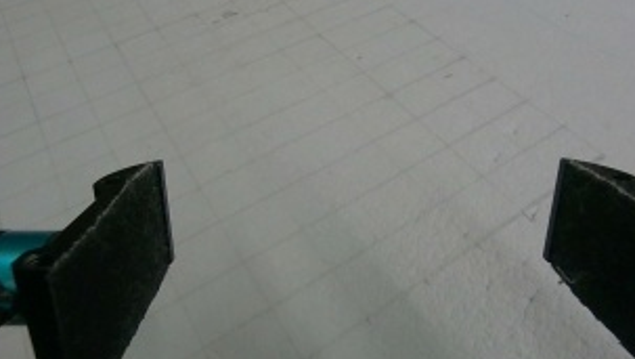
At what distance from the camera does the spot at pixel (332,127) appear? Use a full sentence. The camera sees the spot at pixel (332,127) at a depth of 7.8 inches.
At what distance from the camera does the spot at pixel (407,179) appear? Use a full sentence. The distance between the lens and the spot at pixel (407,179) is 7.0 inches.
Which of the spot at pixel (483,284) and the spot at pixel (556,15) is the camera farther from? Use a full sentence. Checking the spot at pixel (483,284) against the spot at pixel (556,15), the farther from the camera turns out to be the spot at pixel (556,15).
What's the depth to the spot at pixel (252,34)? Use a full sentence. The spot at pixel (252,34) has a depth from the camera of 9.5 inches.
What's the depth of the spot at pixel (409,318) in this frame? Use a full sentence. The spot at pixel (409,318) appears at a camera distance of 5.7 inches.
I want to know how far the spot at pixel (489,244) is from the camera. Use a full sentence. From where the picture was taken, the spot at pixel (489,244) is about 6.3 inches away.
